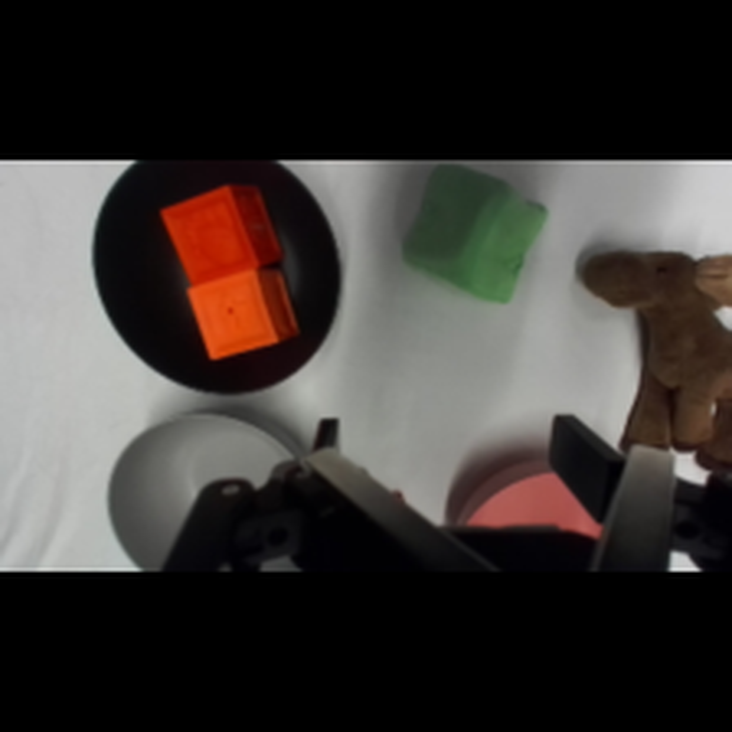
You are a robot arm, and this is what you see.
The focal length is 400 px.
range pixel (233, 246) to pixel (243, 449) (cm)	19
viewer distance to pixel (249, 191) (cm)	29
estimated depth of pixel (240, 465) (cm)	38
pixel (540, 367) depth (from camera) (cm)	35
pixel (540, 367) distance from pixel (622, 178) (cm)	16
